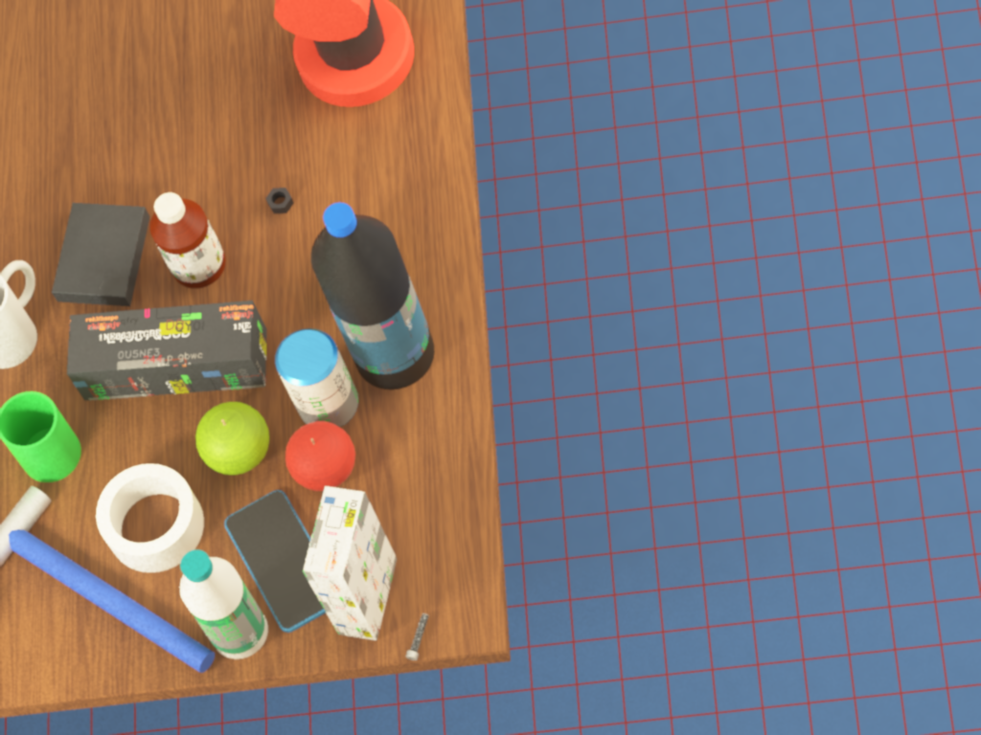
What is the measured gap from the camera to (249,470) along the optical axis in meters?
2.996

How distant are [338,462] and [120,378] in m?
0.269

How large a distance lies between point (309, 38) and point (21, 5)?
430 mm

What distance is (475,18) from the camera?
160.47 inches

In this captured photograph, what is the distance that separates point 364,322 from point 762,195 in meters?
1.128

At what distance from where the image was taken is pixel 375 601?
2.886m

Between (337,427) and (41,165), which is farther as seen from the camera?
(41,165)

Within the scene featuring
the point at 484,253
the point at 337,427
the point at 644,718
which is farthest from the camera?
the point at 484,253

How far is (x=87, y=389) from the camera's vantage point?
3.060 meters

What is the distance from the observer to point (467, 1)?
409.1cm

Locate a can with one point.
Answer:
(316,377)

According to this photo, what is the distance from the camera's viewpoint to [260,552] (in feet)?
9.737

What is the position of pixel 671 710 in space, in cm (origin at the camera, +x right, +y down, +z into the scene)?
(22.9, 43.5, 358.6)

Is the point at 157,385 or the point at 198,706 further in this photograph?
the point at 198,706

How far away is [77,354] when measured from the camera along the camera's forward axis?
3.030 m

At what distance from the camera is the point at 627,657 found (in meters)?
3.625

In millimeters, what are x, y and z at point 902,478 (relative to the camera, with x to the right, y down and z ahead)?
(535, 144, 3675)

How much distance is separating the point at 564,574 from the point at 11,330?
3.044ft
